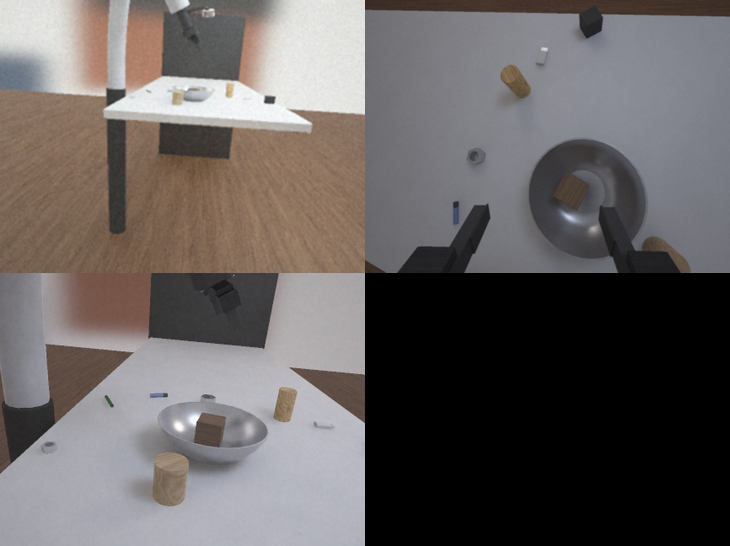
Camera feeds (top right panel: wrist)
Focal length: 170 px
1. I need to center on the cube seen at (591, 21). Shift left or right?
right
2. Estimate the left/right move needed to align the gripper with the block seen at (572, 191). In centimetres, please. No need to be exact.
right 4 centimetres
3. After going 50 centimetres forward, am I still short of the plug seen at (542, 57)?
no
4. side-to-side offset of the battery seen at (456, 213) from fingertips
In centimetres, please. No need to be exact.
left 19 centimetres
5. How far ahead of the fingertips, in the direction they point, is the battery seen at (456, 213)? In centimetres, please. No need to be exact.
18 centimetres
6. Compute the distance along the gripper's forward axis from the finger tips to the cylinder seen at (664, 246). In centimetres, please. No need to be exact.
8 centimetres
